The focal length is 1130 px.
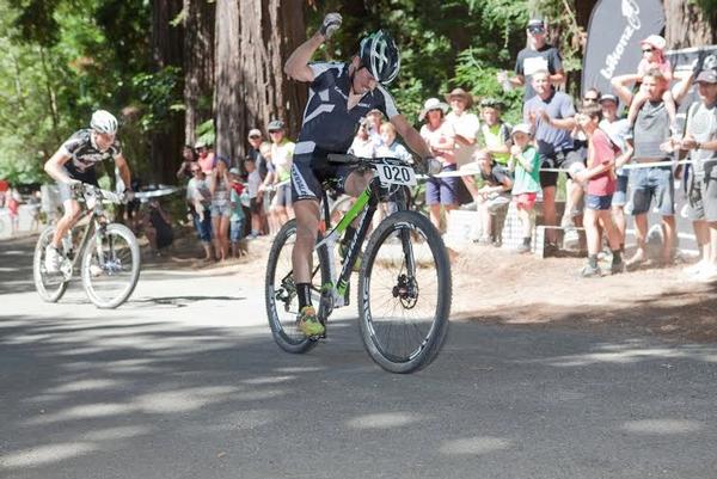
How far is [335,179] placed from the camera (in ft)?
24.7

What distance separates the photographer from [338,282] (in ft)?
24.3

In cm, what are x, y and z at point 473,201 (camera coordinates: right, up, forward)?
(151, 50, 1482)

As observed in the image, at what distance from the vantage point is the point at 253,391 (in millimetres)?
6320

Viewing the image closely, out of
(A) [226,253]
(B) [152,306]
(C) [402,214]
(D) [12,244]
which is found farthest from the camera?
(D) [12,244]

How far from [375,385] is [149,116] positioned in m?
19.7

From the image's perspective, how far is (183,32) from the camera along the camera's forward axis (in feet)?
86.5

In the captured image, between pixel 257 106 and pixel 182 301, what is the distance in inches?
277

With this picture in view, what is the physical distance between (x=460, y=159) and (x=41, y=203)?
115 feet

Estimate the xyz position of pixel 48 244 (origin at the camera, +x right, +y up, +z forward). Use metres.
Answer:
(-3.38, -0.05, 12.33)

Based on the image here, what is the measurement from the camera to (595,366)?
711cm

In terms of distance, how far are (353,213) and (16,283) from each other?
30.7 ft

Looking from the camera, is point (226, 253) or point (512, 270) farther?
point (226, 253)

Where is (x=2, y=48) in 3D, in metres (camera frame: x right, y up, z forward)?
(-18.58, 9.99, 59.19)

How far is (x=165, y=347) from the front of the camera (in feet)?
27.3

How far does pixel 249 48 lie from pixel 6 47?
4511 centimetres

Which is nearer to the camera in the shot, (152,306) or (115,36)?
(152,306)

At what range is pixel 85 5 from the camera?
29.8 metres

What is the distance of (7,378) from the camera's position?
711 centimetres

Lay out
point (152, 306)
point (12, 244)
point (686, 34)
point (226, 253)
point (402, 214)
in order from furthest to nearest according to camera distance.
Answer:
point (12, 244)
point (226, 253)
point (686, 34)
point (152, 306)
point (402, 214)

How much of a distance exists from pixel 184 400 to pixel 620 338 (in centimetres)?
381

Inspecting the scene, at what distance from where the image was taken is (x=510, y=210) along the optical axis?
13602mm

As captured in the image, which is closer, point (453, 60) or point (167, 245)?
point (167, 245)
